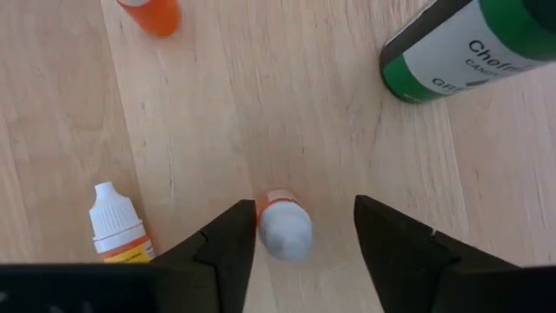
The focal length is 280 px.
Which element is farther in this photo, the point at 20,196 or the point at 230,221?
the point at 20,196

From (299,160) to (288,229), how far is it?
0.043 m

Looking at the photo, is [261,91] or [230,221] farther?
[261,91]

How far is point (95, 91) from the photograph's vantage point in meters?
0.118

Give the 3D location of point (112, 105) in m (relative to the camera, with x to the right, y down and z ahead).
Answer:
(-0.071, -0.022, 0.119)

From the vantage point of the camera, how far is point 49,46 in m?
0.117

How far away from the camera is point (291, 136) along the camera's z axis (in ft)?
0.404

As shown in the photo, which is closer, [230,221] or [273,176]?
[230,221]

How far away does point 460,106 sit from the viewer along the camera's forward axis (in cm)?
12.8

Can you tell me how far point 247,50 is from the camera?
0.122 m

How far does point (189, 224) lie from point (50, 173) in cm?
6.2

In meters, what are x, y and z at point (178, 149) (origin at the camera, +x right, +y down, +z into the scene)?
(-0.043, -0.004, 0.120)

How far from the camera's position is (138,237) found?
0.355 ft

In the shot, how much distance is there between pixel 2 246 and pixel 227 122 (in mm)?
106

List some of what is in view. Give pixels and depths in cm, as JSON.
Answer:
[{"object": "tiny food coloring bottle", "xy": [285, 230], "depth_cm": 8.6}, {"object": "green-labelled bottle", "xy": [460, 48], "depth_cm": 7.9}]

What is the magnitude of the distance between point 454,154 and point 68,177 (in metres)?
0.170

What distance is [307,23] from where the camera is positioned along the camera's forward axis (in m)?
0.124

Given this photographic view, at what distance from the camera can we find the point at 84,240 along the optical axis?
0.383 ft
